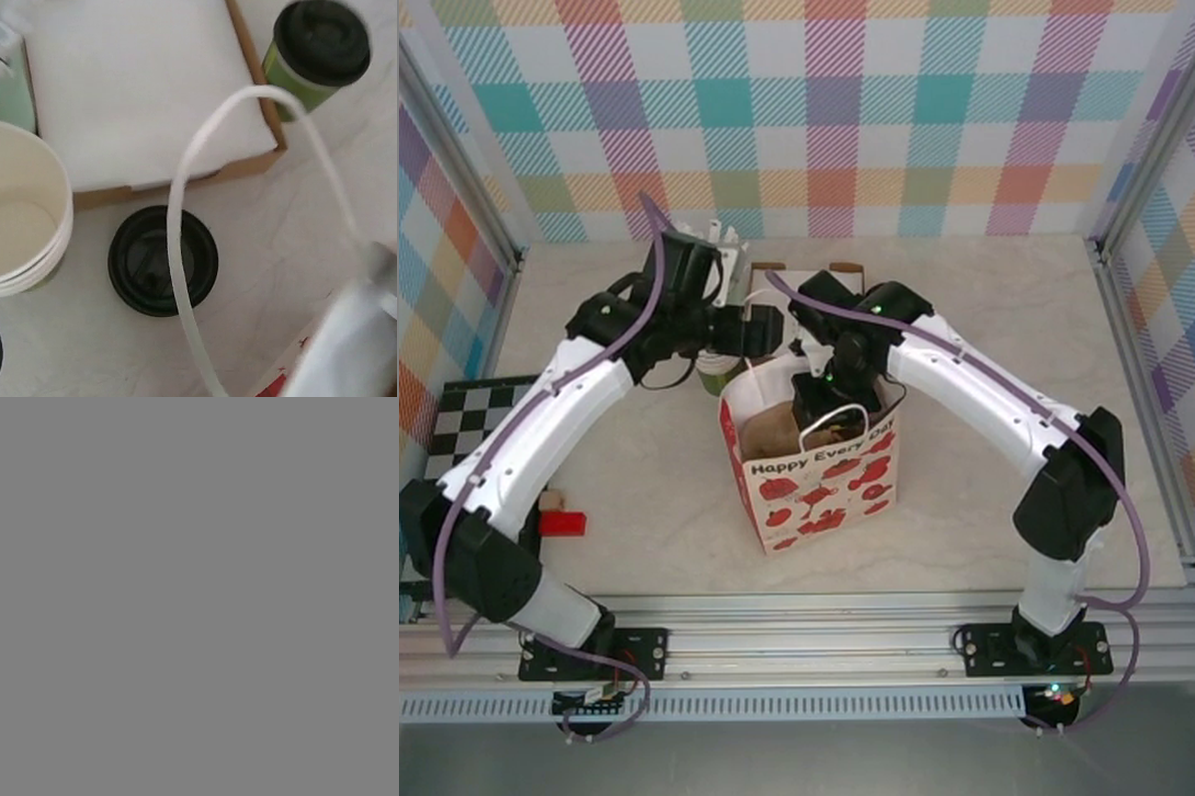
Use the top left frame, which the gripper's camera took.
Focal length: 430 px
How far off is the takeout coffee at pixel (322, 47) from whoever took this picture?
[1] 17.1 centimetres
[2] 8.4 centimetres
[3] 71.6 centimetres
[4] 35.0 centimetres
[4] 35.0 centimetres

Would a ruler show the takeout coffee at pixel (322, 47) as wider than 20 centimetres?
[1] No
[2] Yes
[1] No

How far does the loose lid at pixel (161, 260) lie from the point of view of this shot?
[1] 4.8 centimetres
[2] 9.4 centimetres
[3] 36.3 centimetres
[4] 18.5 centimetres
[3] 36.3 centimetres

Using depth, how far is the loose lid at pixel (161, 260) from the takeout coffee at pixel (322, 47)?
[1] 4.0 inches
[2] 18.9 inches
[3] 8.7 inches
[3] 8.7 inches

